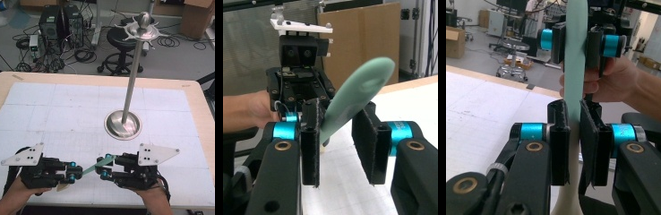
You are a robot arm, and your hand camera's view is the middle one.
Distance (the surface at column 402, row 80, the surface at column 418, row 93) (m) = 1.82
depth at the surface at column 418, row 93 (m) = 0.56
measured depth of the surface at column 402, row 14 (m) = 2.12
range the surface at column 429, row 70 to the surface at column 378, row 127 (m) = 1.45
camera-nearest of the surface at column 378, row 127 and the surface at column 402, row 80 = surface at column 378, row 127
